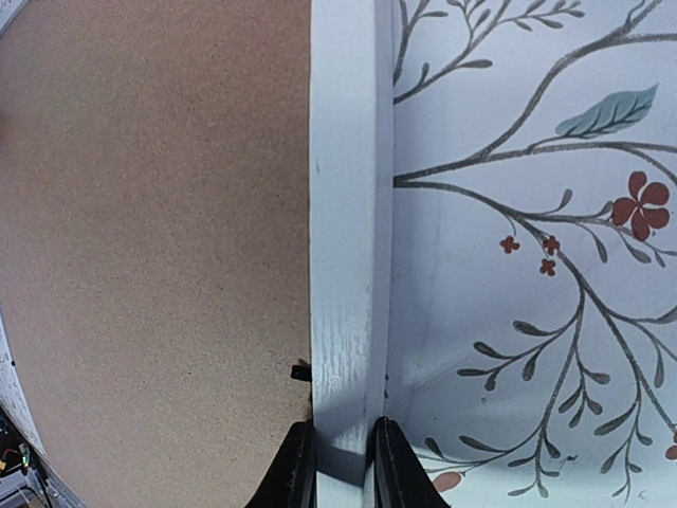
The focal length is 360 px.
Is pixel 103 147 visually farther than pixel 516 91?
Yes

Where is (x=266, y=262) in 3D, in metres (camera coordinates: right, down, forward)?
(-0.020, 0.003, 0.094)

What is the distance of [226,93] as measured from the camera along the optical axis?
0.090 meters

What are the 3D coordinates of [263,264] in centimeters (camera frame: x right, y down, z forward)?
(-2.0, 0.3, 9.4)

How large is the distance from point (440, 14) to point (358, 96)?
3.3 centimetres

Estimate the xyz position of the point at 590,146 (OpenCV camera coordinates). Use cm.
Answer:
(5.6, -2.4, 6.5)

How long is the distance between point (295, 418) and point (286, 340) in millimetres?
26

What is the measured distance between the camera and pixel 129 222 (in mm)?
111

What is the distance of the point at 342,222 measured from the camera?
0.074m

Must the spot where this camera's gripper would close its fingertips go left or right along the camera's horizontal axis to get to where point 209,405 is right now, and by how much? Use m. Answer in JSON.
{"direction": "left", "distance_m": 0.047}

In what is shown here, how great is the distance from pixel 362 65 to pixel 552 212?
0.172 feet

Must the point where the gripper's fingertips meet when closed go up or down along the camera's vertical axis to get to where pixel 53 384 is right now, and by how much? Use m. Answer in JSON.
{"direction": "down", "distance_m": 0.032}

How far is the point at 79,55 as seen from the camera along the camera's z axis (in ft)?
0.366

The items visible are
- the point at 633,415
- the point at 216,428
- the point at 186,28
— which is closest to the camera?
the point at 633,415

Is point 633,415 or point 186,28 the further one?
point 186,28

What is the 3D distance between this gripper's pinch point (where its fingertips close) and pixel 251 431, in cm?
3.5

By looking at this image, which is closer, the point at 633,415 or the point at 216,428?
the point at 633,415

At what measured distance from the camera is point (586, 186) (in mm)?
67

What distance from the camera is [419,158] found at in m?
0.081

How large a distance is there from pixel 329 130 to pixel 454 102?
30 millimetres

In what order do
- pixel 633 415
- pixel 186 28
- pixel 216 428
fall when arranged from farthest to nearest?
pixel 216 428 → pixel 186 28 → pixel 633 415

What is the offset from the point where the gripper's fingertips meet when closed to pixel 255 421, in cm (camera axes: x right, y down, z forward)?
(-2.9, 0.2, 1.2)

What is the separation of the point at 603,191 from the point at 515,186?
0.070ft

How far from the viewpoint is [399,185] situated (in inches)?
3.31

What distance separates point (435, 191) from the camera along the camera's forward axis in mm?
81

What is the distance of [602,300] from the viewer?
6.9cm

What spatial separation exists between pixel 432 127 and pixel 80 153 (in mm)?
133
